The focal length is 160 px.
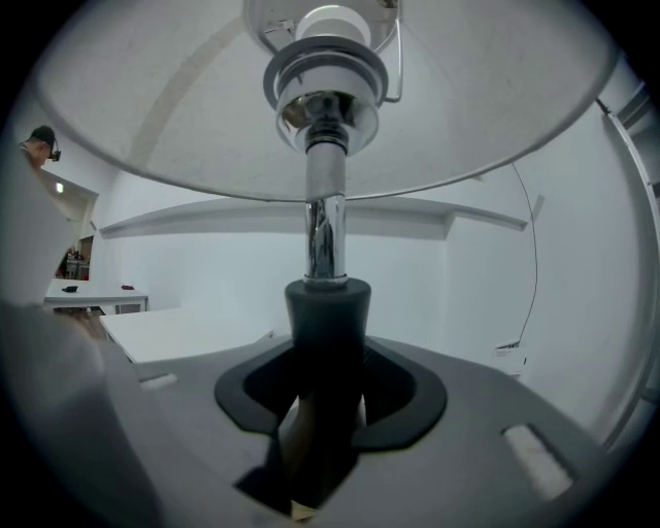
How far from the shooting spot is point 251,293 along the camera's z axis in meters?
0.784

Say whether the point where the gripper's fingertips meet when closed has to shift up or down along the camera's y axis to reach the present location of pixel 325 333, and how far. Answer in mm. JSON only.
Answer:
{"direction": "up", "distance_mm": 19}

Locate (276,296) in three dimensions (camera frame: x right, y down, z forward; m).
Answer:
(-0.296, 0.187, 0.773)

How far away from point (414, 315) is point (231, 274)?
102.4 cm

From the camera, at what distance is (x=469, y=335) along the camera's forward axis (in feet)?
2.177

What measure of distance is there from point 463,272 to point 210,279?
1.463 metres

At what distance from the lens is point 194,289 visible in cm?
81.8

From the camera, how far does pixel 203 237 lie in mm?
850

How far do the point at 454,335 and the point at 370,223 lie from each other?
0.766m

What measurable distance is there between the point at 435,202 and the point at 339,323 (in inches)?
32.21

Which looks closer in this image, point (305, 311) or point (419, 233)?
point (305, 311)

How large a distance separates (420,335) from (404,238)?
519mm

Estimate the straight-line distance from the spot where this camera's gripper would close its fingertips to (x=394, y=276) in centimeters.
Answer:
71.4

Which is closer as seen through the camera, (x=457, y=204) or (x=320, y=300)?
(x=320, y=300)

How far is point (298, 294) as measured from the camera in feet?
0.235

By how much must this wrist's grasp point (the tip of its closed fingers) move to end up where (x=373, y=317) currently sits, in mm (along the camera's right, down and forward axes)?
(206, 228, 630)

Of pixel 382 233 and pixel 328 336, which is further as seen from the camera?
pixel 382 233

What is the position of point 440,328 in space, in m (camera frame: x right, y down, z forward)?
(0.580, 0.368, 0.708)

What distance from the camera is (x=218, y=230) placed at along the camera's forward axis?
84.1 centimetres

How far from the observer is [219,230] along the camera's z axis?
0.840 meters

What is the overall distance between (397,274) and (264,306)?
71.2cm

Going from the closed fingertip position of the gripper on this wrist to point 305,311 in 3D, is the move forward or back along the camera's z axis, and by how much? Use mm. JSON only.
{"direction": "back", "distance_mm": 36}

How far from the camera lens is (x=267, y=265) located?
2.595ft

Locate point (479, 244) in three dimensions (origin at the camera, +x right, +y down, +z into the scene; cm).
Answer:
(83.2, -9.0, 69.9)

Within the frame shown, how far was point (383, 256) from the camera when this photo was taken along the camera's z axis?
0.760m
